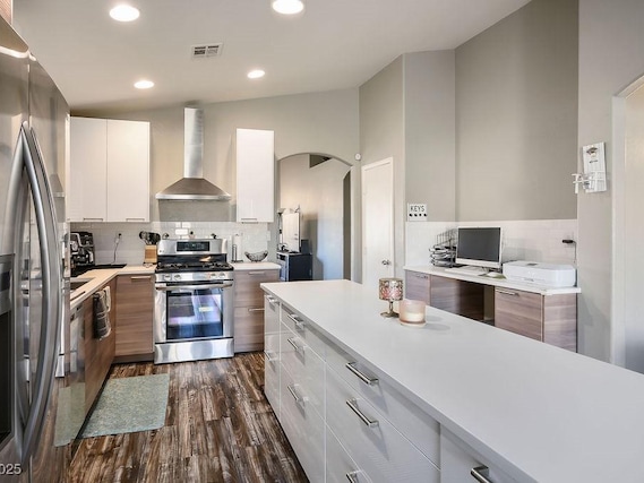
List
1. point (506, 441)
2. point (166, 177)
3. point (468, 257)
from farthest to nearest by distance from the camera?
point (166, 177), point (468, 257), point (506, 441)

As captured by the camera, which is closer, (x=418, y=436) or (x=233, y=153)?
(x=418, y=436)

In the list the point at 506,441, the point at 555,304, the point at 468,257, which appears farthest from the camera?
the point at 468,257

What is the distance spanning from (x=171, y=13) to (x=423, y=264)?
3363 mm

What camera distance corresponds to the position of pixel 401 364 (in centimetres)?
123

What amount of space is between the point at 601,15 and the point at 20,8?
3.62 meters

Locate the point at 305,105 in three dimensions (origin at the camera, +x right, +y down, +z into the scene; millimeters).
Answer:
(-218, -1742, 5272)

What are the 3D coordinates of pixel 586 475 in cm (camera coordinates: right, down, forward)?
(44, 39, 68)

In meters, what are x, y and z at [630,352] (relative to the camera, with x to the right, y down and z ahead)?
(2.14, 0.77, 2.86)

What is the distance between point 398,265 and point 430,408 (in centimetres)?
372

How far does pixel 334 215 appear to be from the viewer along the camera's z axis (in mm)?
7455

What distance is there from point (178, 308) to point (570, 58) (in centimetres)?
412

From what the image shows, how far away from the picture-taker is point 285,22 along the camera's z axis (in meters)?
3.11

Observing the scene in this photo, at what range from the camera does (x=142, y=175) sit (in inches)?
170

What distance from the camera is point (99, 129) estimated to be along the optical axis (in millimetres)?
4153

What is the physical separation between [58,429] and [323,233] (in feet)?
22.6

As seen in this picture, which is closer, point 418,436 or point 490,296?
point 418,436

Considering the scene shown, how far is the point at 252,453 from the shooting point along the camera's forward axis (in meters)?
2.42

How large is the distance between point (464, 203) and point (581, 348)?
6.61ft

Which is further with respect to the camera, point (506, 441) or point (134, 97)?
point (134, 97)

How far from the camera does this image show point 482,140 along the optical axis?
4.27 meters

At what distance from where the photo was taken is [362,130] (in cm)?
539

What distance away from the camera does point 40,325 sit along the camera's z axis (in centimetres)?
105
